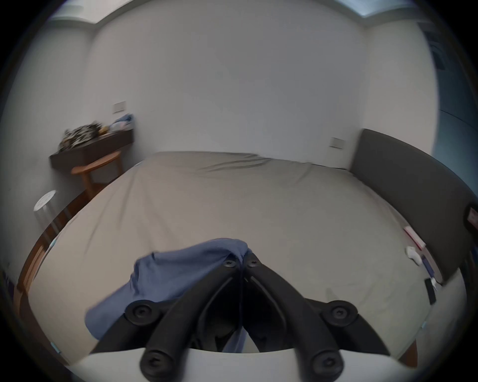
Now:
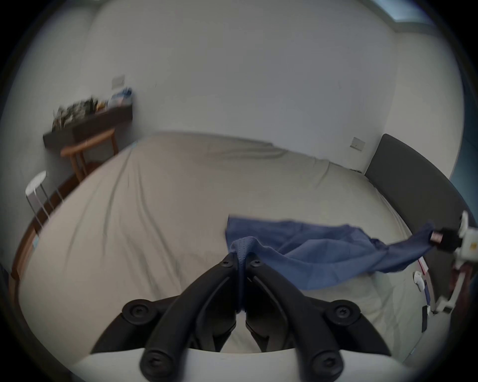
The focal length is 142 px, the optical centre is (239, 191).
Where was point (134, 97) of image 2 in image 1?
[134, 122]
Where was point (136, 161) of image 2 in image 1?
[142, 177]
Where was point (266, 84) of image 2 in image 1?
[245, 104]
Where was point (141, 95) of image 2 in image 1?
[140, 119]
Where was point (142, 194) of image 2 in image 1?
[150, 200]
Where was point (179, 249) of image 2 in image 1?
[180, 232]
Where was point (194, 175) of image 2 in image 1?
[190, 184]
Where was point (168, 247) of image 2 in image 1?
[172, 231]
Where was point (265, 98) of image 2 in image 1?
[246, 116]
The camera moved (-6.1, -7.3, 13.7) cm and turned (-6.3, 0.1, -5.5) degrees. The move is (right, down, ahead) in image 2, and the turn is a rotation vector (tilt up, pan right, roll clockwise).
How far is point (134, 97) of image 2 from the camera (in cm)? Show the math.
Match in image 1: (134, 122)
Lens distortion: too large to triangulate
Depth by eye ≈ 79.4 cm
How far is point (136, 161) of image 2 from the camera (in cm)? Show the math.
Match in image 1: (142, 177)
Lens distortion: too large to triangulate
Depth by eye ≈ 57.5 cm
